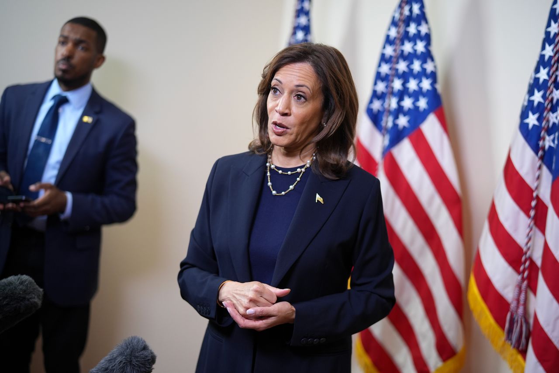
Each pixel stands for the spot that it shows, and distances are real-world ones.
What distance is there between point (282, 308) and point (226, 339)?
0.84 feet

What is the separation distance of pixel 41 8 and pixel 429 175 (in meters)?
2.34

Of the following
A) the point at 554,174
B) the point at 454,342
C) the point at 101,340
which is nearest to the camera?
the point at 554,174

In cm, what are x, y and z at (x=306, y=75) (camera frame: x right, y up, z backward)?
(8, 33, -153)

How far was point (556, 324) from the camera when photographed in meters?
1.82

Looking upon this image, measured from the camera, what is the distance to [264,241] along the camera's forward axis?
1.50 m

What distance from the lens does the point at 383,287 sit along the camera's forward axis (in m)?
1.53

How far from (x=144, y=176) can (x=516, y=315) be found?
2.30m

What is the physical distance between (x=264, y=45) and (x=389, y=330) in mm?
2097

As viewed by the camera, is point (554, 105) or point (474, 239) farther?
point (474, 239)

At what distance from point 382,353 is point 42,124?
1967 millimetres

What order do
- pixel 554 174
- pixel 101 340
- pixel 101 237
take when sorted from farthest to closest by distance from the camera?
pixel 101 340 → pixel 101 237 → pixel 554 174

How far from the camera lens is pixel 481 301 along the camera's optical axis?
210 centimetres

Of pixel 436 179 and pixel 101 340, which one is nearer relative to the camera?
pixel 436 179

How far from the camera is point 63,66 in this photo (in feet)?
8.37

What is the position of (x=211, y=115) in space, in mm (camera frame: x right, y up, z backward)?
(-452, 470, -3418)

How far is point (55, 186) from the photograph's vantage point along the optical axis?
8.08 feet

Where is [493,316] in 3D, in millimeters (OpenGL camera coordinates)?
(850, -515, -2053)

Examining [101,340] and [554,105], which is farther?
[101,340]

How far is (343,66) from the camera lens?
1.58 m

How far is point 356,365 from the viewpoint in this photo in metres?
2.90

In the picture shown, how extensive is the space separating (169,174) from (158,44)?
823mm

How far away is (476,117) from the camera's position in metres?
2.36
